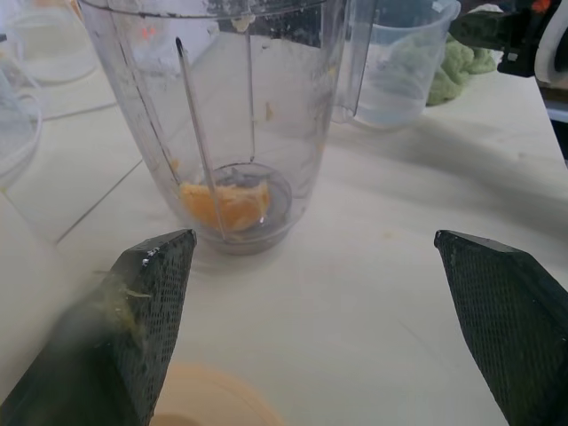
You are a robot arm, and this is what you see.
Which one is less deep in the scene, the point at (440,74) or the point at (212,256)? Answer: the point at (212,256)
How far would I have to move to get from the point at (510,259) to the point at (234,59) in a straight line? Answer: 10.7 cm
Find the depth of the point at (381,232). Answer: 25.5 cm
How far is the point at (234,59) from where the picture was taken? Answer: 12.6 cm
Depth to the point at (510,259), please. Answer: 7.1 cm
